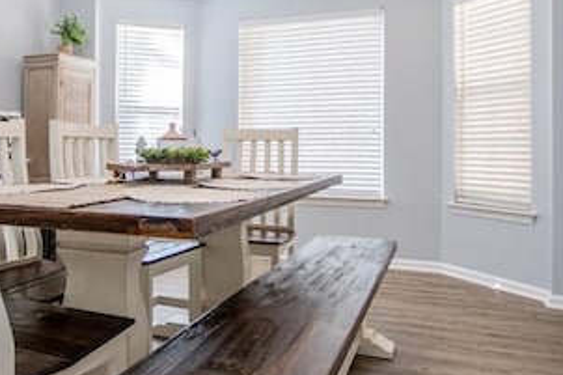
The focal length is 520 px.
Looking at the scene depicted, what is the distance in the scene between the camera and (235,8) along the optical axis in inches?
190

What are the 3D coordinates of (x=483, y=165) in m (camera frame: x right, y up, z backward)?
(1.46, 0.19, -4.14)

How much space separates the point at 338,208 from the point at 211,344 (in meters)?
3.33

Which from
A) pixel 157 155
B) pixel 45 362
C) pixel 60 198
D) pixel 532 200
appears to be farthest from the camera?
pixel 532 200

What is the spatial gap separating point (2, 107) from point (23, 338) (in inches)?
125

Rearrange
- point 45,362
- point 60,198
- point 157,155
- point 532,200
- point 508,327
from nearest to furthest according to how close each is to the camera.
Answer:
1. point 45,362
2. point 60,198
3. point 157,155
4. point 508,327
5. point 532,200

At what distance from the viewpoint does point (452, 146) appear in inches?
170

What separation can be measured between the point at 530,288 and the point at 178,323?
239 centimetres

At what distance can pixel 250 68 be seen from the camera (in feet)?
16.0

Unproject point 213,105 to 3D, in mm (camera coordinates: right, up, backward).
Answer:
(-677, 804, -4986)

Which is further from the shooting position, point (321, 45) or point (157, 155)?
point (321, 45)

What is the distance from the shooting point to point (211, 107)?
499 cm

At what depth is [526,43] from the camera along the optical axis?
3785mm

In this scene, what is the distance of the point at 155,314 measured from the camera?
3187 mm

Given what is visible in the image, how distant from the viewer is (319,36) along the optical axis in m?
4.67

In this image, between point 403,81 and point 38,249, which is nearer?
point 38,249

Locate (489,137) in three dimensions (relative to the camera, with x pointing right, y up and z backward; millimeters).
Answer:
(1491, 391, -4087)

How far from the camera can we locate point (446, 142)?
438 centimetres

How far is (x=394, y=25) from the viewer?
4.45m

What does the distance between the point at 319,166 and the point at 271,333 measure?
3.38m

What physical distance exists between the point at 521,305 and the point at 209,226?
2.96 m

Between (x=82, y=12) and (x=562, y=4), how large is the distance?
12.0 feet
